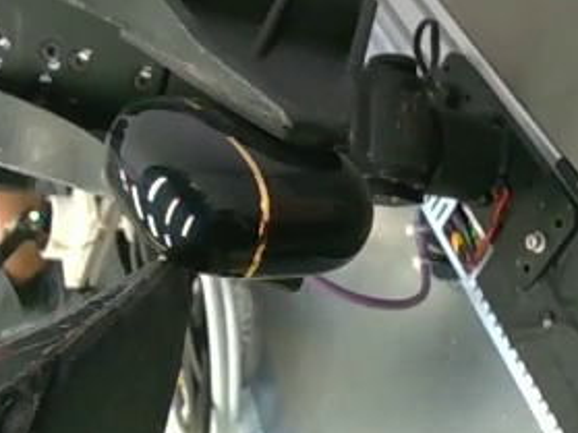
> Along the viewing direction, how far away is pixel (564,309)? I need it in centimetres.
49.4
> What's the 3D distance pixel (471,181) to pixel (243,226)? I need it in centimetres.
42.2
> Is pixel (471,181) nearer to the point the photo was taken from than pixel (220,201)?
no
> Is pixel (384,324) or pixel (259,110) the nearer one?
pixel (259,110)
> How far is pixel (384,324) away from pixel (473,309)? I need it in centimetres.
11.9
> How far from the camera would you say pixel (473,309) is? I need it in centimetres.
57.9
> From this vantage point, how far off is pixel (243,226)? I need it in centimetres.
13.9
